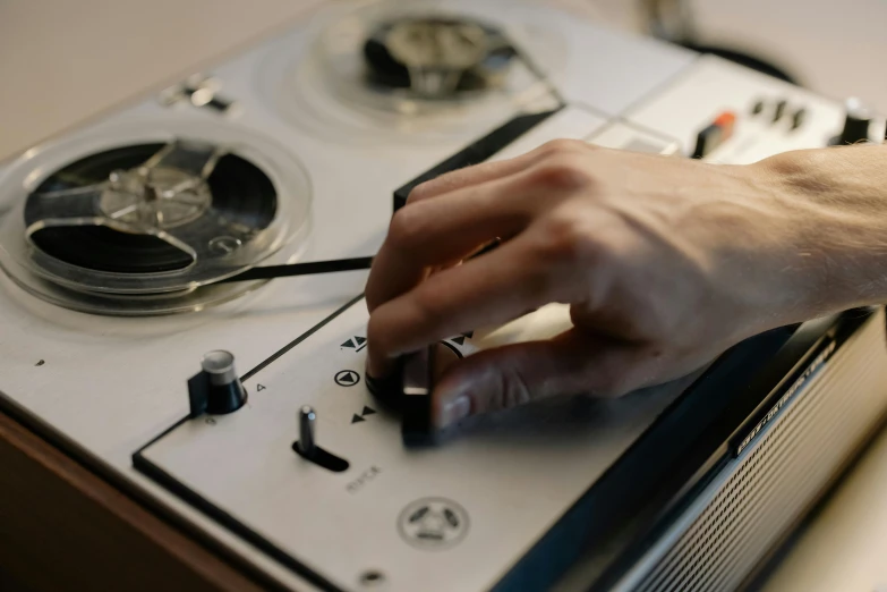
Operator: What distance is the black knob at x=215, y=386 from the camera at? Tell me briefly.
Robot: Maybe 48.6cm.
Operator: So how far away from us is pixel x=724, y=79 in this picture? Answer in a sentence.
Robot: I'd estimate 68.4cm.
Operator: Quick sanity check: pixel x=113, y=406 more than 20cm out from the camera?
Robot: Yes
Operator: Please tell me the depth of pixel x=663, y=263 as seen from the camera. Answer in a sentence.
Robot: It's roughly 47.0cm from the lens.
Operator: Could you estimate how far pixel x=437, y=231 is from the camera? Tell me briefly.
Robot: 48.2cm.
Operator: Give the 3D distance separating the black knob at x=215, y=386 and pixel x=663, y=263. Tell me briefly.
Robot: Just about 14.6cm.
